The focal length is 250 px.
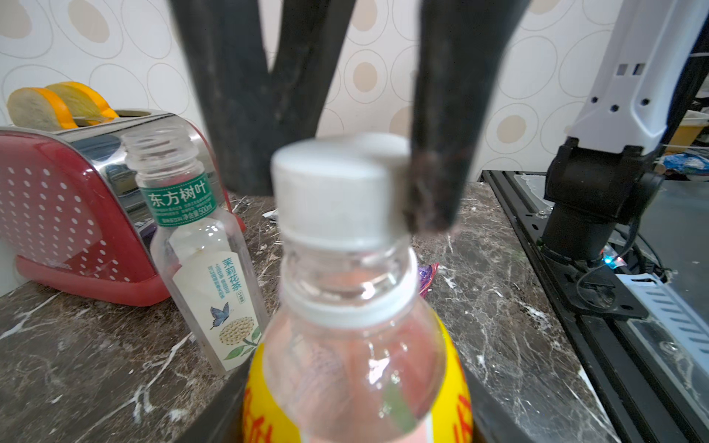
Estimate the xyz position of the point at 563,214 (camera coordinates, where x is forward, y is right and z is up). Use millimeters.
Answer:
(308, 263, 7)

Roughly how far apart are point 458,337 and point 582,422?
10.1 centimetres

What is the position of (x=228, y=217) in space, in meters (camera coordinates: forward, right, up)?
(0.199, -0.099, 0.003)

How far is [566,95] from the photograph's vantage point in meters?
0.53

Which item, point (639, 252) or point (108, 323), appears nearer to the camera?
point (108, 323)

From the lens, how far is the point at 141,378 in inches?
9.39

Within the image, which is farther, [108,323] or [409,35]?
[409,35]

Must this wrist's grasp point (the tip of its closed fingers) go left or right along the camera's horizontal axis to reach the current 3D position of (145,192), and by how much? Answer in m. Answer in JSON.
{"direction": "left", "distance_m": 0.133}

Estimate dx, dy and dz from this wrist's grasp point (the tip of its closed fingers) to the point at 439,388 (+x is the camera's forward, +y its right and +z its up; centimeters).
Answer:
(-3.5, 2.1, 1.2)

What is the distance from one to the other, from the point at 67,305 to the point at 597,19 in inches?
37.95

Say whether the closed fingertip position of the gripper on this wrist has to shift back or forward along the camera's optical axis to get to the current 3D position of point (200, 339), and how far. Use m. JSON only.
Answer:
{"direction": "forward", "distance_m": 0.113}

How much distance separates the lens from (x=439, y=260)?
1.169 feet

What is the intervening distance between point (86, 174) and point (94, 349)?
175 millimetres

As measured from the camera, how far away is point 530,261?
34.6 centimetres

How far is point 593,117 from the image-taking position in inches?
9.83

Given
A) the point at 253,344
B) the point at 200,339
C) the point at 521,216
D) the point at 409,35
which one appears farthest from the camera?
the point at 409,35

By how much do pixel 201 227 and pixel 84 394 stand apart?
209mm

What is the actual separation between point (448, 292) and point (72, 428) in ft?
1.23

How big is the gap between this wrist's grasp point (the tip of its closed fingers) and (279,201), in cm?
7.5

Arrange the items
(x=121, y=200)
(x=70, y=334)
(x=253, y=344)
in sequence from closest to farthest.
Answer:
(x=253, y=344)
(x=121, y=200)
(x=70, y=334)

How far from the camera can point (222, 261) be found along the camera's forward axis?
0.610 ft

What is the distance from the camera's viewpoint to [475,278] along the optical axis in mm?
324

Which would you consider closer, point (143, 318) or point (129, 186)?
point (129, 186)

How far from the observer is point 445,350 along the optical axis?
0.07 metres

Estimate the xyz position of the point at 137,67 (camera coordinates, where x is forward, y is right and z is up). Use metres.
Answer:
(0.526, -0.456, 0.306)

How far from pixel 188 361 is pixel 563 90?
77.8 cm

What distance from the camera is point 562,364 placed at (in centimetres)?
23.0
